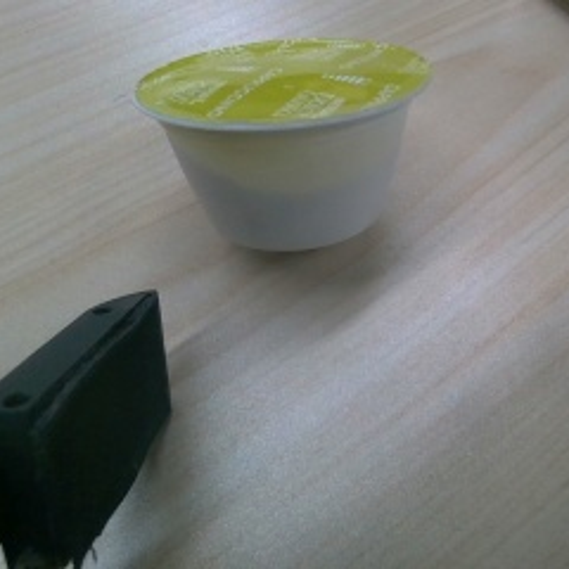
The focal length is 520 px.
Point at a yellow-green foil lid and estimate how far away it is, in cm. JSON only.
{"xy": [278, 84], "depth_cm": 8.9}
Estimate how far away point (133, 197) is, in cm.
12.4
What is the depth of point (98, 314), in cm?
7.9
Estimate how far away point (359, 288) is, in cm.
11.2
